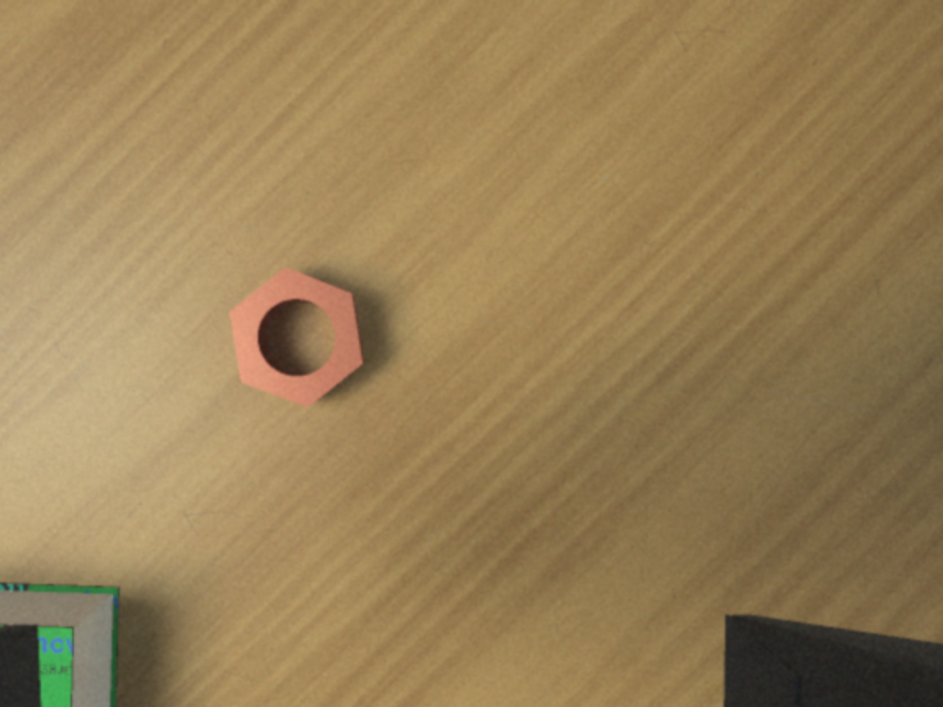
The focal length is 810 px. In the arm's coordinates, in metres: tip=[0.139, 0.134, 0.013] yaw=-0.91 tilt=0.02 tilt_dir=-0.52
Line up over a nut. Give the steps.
Nut: at (259, 320)
Where the gripper would land: (387, 519)
Gap right in the image ≈ -0.032 m
Gap up in the image ≈ 0.057 m
Image right, in the arm's axes = (cos(yaw), sin(yaw)) = (cos(-0.91), sin(-0.91)) = (0.614, -0.790)
Image up, in the arm's axes = (-sin(yaw), cos(yaw)) = (0.790, 0.614)
Move = gap right × image right + gap up × image up = -0.032 × (0.614, -0.790) + 0.057 × (0.790, 0.614) = (0.025, 0.060) m
Goal = tip + move = (0.139, 0.134) + (0.025, 0.060) = (0.164, 0.194) m
Length of the move = √(0.025² + 0.060²) = 0.065 m
Lined up before the move (within 0.02 m)? 0.065 ≥ 0.02, so no
